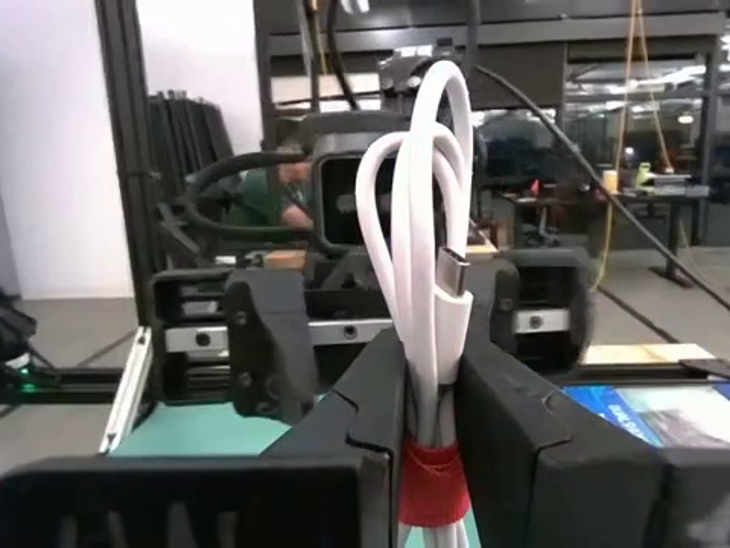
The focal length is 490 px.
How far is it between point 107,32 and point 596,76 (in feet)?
14.135

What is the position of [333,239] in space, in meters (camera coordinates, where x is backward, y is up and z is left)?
(-0.223, 0.015, 0.014)

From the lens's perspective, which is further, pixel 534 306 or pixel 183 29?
pixel 183 29

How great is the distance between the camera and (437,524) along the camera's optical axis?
101mm

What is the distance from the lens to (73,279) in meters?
4.091

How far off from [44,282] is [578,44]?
4804 mm

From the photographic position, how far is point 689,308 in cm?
305.3

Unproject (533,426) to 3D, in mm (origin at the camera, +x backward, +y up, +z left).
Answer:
(-62, -20, -22)

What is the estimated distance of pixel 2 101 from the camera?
3779 mm

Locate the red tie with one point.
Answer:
[434,484]

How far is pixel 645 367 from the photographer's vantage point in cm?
60.5

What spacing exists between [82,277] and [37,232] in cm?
48.9

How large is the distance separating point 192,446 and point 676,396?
51.4 centimetres

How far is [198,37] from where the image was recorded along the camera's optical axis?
384.3 cm

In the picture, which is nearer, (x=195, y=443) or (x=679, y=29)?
(x=195, y=443)

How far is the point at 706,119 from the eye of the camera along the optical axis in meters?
3.938

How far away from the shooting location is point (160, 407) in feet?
2.135

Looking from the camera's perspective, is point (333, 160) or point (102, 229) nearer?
point (333, 160)
